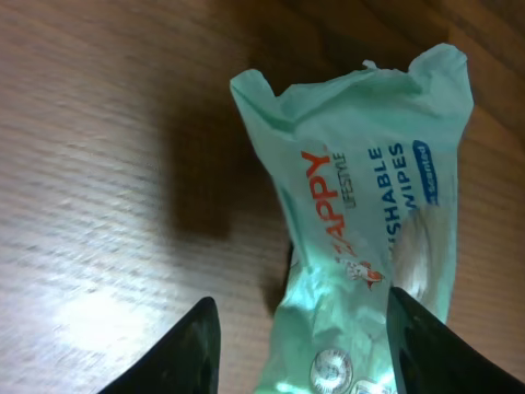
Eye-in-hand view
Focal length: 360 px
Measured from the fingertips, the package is 2 in away.
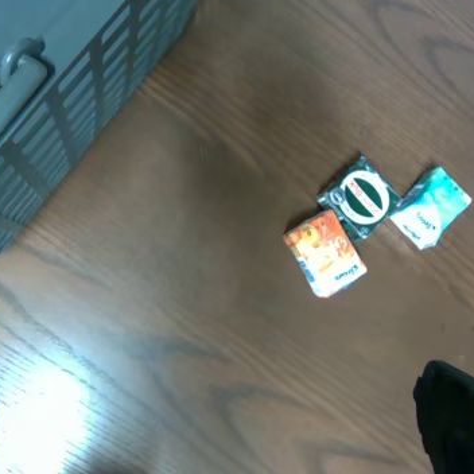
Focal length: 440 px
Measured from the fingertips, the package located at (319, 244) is 14 in away.
